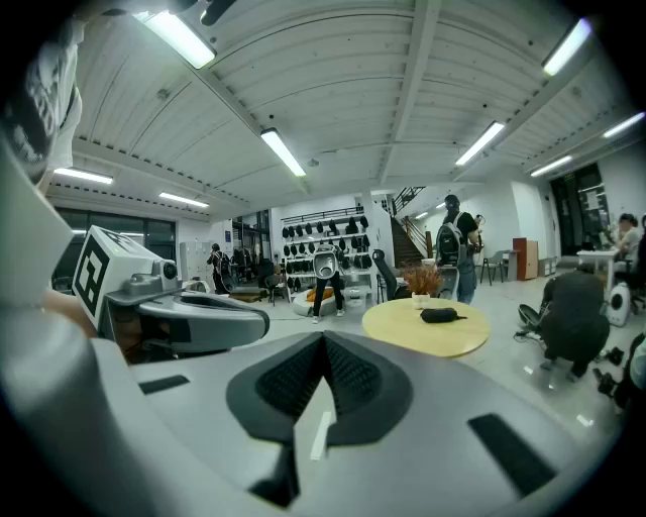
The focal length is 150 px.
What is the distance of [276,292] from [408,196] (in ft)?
17.578

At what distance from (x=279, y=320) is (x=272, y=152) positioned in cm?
286.0

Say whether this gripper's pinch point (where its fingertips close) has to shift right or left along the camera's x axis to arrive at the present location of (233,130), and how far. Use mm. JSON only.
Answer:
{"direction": "left", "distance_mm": 1191}

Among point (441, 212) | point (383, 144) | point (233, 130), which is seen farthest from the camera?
point (441, 212)

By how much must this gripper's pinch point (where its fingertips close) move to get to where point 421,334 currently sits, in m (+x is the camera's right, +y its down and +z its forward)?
(0.384, 0.250, 0.374)

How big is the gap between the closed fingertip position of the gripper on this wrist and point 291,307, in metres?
3.200

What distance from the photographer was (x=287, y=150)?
179.0cm

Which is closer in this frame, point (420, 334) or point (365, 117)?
point (420, 334)

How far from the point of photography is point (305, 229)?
11.049ft

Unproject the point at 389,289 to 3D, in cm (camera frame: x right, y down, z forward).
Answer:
(93.7, 48.0, 200.8)

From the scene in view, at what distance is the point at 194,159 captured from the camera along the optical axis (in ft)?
6.010

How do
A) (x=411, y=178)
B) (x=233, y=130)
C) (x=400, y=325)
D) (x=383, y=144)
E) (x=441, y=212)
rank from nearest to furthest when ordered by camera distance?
(x=400, y=325), (x=233, y=130), (x=383, y=144), (x=411, y=178), (x=441, y=212)

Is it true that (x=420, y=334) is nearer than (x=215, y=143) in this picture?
Yes

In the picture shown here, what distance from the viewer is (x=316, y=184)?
3615 mm

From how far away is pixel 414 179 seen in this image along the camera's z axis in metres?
3.262

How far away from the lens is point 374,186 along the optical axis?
3.461 metres

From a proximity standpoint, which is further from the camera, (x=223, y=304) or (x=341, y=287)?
(x=341, y=287)

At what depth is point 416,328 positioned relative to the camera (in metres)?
0.532

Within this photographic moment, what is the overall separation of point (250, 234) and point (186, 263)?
7.568 feet

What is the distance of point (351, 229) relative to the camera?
3220 mm

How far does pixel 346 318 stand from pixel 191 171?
3.871 metres

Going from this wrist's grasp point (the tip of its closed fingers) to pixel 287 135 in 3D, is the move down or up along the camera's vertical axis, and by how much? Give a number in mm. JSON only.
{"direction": "up", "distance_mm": 1781}

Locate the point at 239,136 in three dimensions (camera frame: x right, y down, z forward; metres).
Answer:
(-1.177, -1.689, 1.689)

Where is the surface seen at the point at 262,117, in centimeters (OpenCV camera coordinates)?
(-74.2, -172.1, 144.5)

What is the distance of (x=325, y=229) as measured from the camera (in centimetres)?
341.0

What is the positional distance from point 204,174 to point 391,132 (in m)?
3.412

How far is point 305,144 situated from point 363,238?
2.079 m
